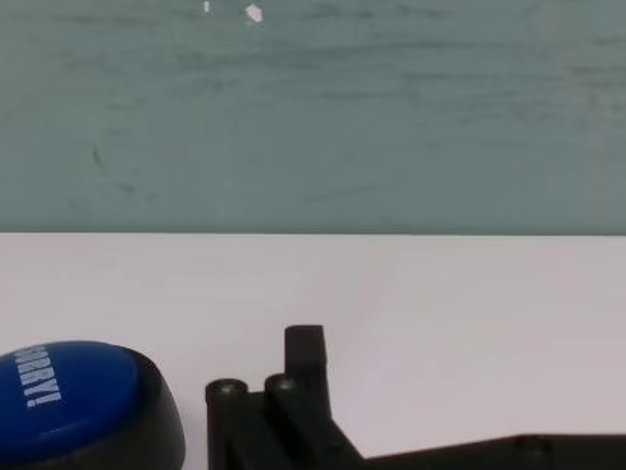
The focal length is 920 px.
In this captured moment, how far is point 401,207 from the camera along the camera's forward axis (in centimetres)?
50.1

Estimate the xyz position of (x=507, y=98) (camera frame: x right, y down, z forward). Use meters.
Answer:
(0.098, -0.069, 0.466)

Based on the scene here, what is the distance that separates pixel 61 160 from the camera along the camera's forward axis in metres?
0.539

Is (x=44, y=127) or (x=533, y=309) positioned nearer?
(x=533, y=309)

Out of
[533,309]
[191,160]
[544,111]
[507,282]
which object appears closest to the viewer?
[533,309]

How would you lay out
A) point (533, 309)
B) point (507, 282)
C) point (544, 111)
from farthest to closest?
point (544, 111) > point (507, 282) > point (533, 309)

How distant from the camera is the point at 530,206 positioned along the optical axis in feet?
1.590

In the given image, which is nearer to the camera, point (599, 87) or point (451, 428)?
point (451, 428)

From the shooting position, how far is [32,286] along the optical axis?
0.479 meters

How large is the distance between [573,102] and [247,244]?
0.185 m

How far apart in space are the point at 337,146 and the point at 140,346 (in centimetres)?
16.0

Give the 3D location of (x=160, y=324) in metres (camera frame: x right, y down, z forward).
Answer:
(-0.070, 0.041, 0.424)

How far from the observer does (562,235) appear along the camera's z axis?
486mm

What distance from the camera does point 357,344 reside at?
1.277 feet

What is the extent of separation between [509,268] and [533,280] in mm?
18

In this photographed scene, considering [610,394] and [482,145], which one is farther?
[482,145]

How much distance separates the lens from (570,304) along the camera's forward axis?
16.09 inches

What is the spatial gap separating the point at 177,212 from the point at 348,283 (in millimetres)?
134

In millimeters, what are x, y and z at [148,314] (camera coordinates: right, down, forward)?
(-78, 38, 436)

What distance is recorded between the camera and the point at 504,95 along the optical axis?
466 mm

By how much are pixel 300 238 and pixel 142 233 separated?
98mm

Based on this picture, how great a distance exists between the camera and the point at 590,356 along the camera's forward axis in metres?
0.366

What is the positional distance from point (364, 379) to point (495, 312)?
0.255 ft
